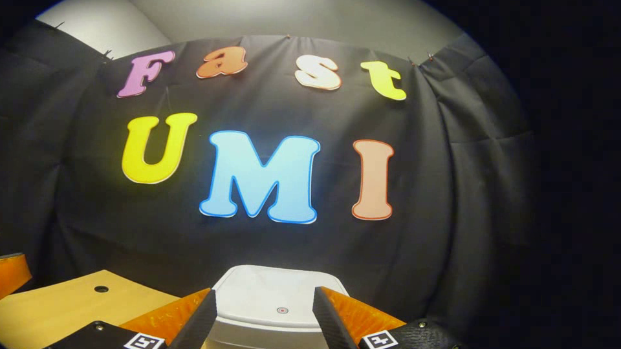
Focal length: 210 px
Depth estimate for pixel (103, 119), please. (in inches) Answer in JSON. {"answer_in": 20.2}
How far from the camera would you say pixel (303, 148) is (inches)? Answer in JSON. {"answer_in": 25.2}
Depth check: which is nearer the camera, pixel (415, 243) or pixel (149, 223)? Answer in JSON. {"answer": "pixel (149, 223)"}
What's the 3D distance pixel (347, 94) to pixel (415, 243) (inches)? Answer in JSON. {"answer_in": 26.1}
